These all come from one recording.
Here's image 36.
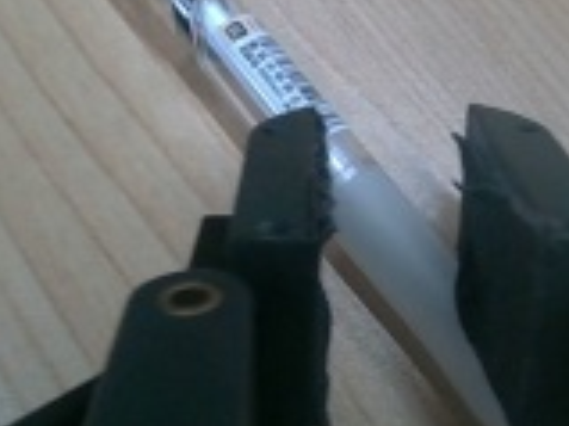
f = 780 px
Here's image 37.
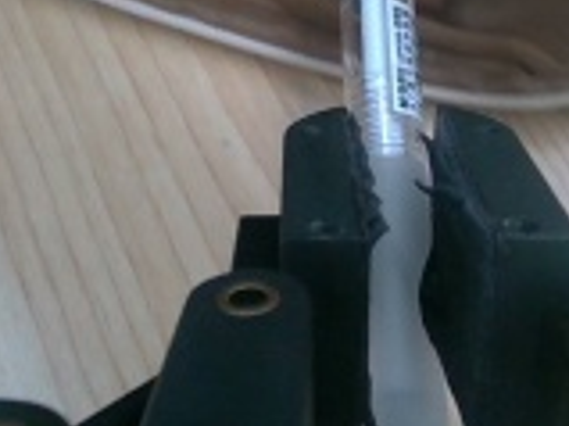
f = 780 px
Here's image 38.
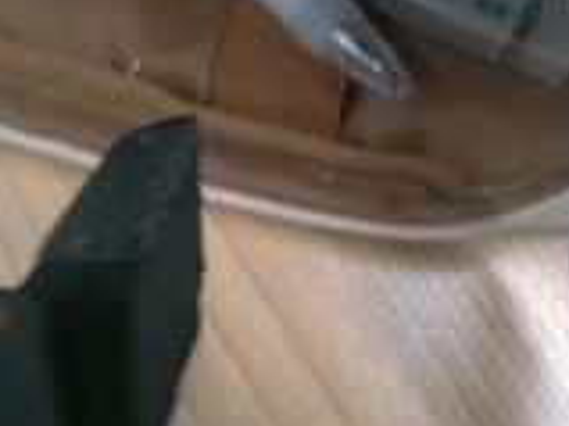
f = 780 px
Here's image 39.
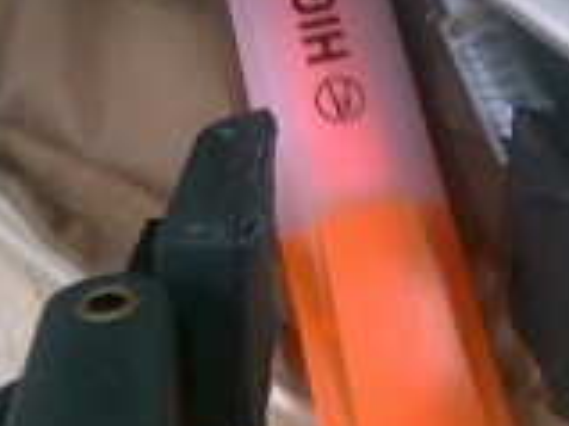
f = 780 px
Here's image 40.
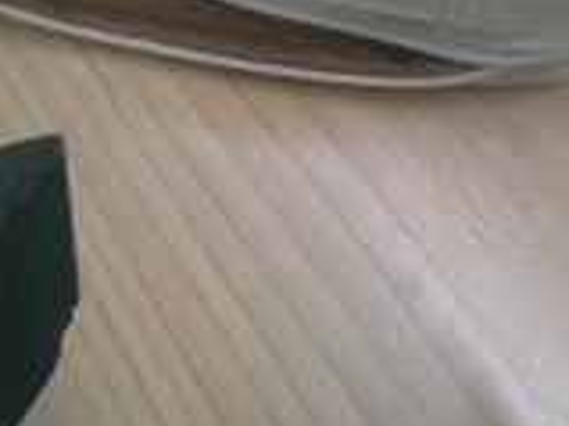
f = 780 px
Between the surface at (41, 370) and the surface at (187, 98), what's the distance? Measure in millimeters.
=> 111
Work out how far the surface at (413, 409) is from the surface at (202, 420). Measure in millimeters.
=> 42
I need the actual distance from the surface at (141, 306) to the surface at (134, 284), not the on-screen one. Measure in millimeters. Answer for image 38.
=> 2
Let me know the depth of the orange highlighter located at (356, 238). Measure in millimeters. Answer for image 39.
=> 89
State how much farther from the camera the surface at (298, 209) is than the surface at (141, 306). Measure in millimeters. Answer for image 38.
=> 72
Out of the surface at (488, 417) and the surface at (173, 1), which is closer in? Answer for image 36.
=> surface at (488, 417)
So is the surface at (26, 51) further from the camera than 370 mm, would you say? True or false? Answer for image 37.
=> false
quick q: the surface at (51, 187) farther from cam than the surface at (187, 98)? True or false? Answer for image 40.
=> false
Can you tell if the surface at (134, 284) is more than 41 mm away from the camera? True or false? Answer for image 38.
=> true
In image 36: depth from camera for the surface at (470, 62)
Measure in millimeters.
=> 125
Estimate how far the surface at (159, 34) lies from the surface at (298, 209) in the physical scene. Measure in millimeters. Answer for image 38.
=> 47
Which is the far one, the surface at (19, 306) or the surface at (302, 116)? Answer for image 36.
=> surface at (19, 306)
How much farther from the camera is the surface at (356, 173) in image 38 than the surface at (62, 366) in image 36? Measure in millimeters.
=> 26
